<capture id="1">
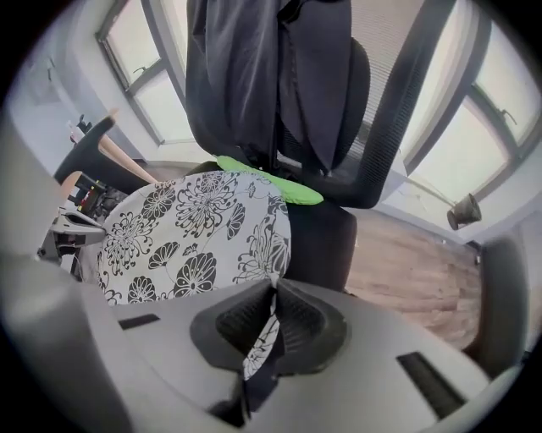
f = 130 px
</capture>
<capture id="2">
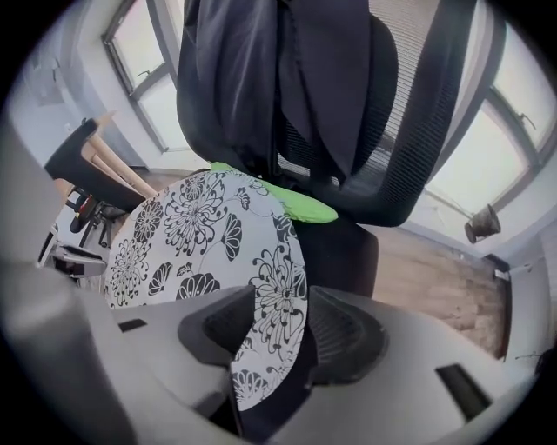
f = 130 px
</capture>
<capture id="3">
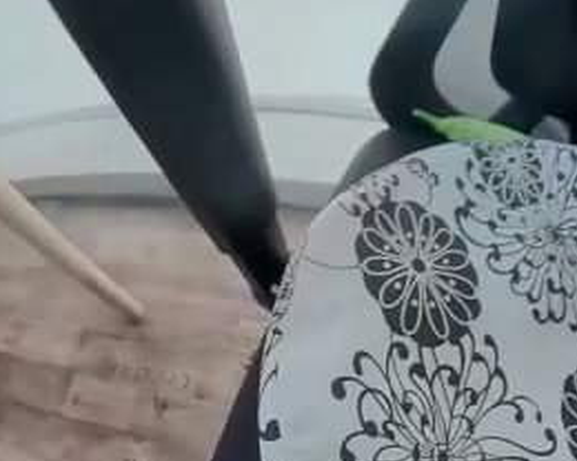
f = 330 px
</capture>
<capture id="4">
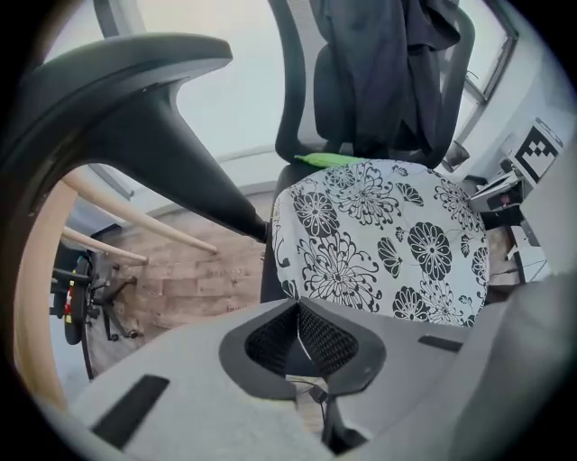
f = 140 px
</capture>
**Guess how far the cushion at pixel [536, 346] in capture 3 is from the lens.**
155 mm

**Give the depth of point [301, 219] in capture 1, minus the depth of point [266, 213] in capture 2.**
45 mm

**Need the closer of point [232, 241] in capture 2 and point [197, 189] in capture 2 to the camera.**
Point [232, 241] in capture 2

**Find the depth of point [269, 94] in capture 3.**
1023 mm

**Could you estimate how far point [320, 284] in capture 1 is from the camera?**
165 mm

